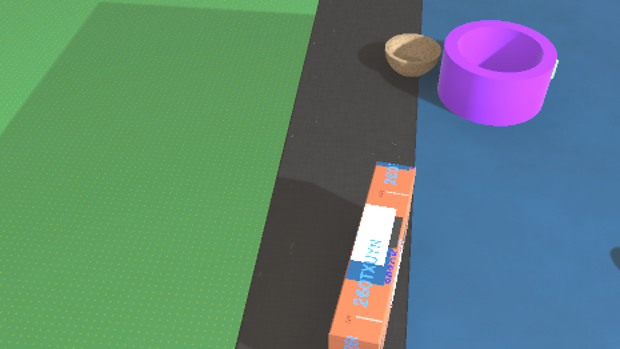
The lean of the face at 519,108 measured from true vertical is 0°.
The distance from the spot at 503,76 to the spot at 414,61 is 9.6 centimetres.
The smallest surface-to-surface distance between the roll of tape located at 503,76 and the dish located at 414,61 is 0.7 centimetres.
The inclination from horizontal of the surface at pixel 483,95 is 90°.
